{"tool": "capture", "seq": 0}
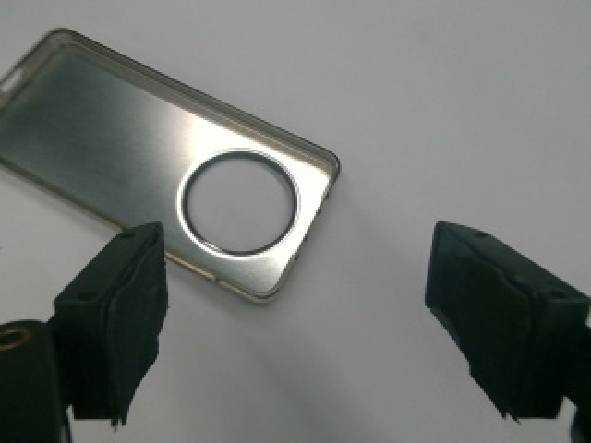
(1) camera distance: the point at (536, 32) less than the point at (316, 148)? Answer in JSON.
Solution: {"result": false}
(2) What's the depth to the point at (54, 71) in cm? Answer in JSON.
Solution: {"result_cm": 19.7}
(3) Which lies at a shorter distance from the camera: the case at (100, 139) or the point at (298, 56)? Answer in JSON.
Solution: {"result": "case at (100, 139)"}
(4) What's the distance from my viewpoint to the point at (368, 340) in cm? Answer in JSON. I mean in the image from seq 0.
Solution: {"result_cm": 17.6}
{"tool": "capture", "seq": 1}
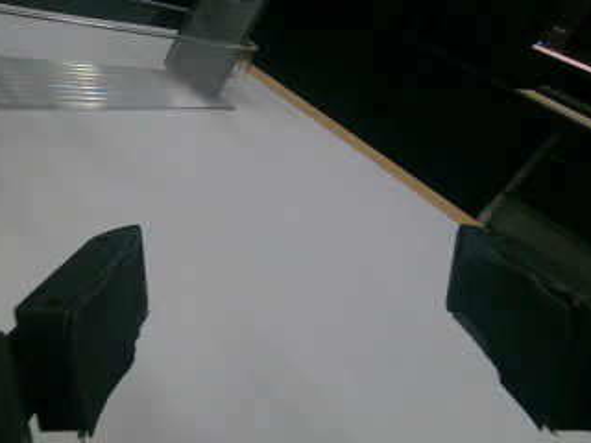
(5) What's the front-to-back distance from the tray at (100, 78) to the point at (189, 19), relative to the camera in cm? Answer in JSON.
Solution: {"result_cm": 7.3}
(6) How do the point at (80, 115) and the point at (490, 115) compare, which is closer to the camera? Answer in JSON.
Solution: {"result": "point at (80, 115)"}
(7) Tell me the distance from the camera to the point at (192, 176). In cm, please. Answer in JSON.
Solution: {"result_cm": 31.8}
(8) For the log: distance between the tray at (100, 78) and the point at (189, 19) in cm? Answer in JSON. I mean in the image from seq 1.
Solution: {"result_cm": 13.4}
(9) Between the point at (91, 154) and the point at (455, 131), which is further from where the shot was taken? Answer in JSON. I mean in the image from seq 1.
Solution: {"result": "point at (455, 131)"}
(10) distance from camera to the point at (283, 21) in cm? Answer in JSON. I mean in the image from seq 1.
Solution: {"result_cm": 149.1}
